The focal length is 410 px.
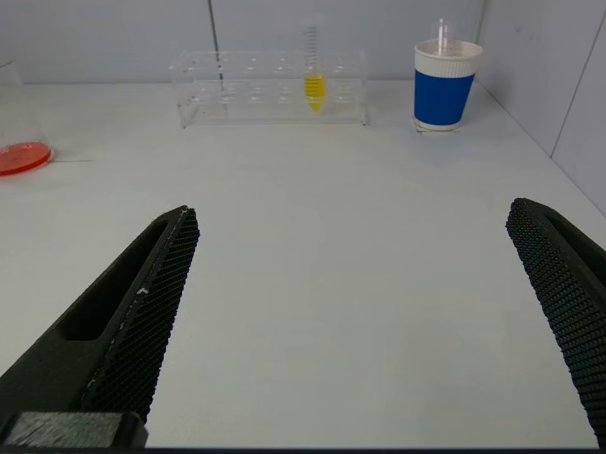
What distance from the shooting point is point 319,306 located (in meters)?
0.282

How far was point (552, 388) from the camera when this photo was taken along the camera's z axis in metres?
0.224

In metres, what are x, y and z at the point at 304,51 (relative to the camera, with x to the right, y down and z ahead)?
(0.003, -0.274, 0.645)

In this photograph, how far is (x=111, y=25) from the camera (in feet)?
2.070

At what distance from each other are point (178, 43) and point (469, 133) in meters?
0.455

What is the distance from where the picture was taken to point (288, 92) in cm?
53.9

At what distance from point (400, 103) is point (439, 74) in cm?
12.4

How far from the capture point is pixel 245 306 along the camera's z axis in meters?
0.285

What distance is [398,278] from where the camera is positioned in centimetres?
30.0

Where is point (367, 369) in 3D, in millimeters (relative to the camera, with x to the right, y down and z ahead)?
(38, 84, 241)

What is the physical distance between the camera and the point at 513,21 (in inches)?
20.27

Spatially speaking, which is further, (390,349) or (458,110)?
(458,110)

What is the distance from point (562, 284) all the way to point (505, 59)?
553 mm

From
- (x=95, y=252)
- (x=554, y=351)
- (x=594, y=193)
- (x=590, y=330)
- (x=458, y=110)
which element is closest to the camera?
(x=590, y=330)

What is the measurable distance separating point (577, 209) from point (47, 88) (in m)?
0.753

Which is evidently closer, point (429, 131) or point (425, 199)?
point (425, 199)

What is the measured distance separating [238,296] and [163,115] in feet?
1.199

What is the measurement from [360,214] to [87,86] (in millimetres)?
543

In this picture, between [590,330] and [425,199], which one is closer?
[590,330]

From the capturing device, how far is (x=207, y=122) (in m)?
0.537

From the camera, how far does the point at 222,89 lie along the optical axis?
572 mm

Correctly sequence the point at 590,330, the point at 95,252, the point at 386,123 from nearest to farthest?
the point at 590,330 < the point at 95,252 < the point at 386,123

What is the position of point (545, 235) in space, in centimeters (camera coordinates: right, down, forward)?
(6.1, 0.2, 10.1)
